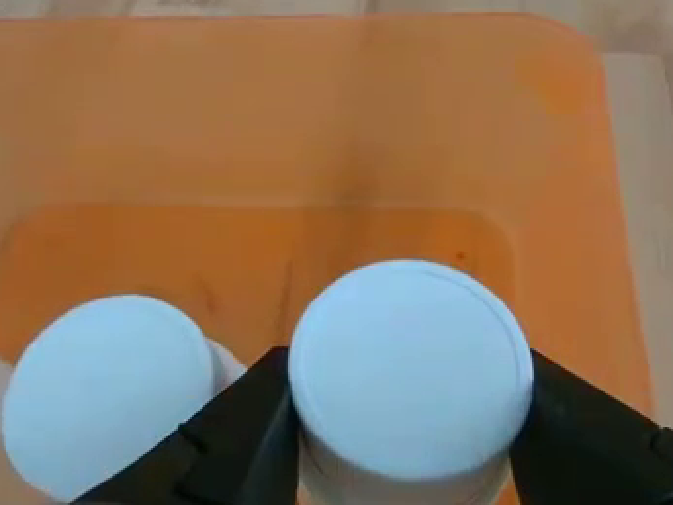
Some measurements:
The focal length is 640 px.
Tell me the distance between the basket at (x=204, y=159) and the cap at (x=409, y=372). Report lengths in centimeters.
13.6 centimeters

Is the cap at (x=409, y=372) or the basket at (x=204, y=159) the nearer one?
the cap

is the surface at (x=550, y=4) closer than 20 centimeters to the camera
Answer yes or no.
no

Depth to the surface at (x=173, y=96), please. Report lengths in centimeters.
17.6 centimeters

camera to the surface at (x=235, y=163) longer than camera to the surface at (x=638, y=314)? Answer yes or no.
yes

